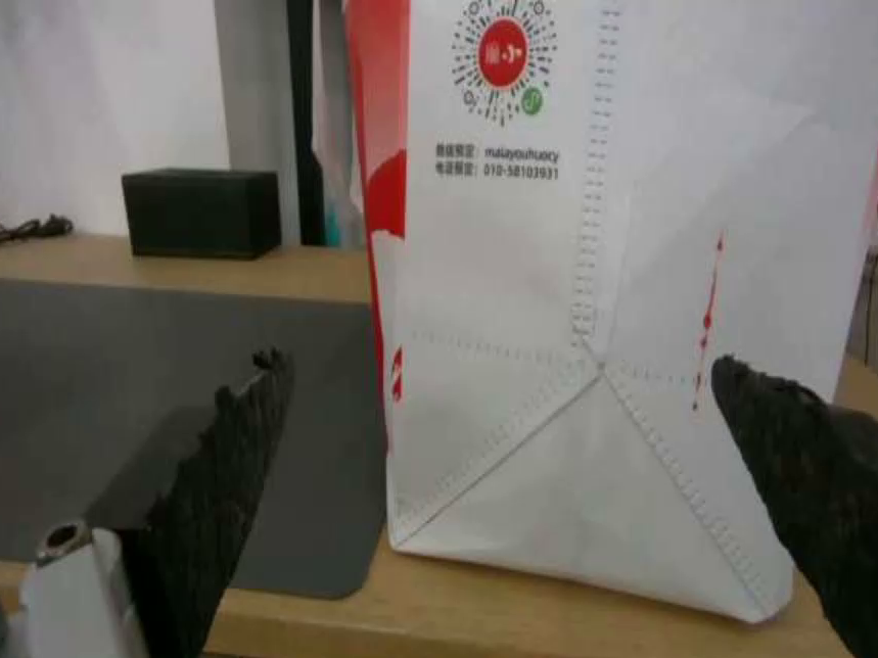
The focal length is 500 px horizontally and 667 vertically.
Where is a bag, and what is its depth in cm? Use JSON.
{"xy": [635, 180], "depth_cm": 20.3}
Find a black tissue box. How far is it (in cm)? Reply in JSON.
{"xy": [185, 213], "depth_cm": 76.4}
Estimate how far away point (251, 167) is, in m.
0.92
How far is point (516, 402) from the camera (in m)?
0.23
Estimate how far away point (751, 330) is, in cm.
20.5
